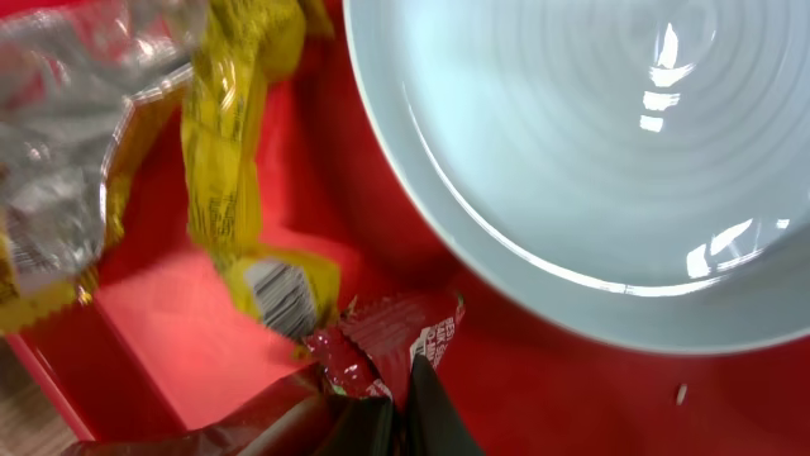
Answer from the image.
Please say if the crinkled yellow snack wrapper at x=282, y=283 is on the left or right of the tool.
Left.

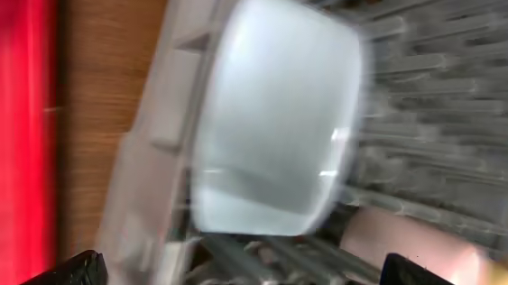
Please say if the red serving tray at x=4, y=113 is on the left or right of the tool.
Left.

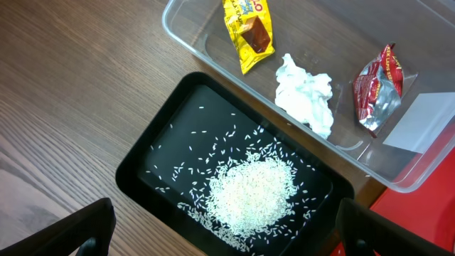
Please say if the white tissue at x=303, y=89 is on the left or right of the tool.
Right.

